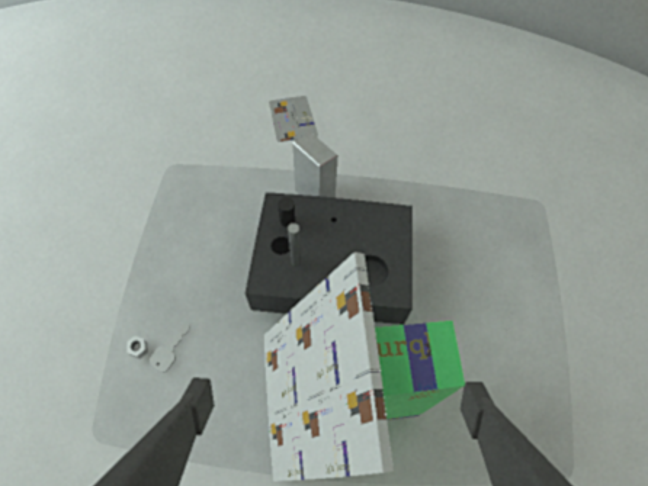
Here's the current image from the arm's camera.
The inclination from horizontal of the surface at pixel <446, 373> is 0 deg.
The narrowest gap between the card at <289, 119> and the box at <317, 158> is 0.073 metres.
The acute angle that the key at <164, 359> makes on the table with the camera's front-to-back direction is 30 deg.
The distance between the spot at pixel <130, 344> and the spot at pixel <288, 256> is 0.184 metres.
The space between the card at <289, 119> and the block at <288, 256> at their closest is 0.114 metres.
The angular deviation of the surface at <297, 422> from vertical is 27 deg.
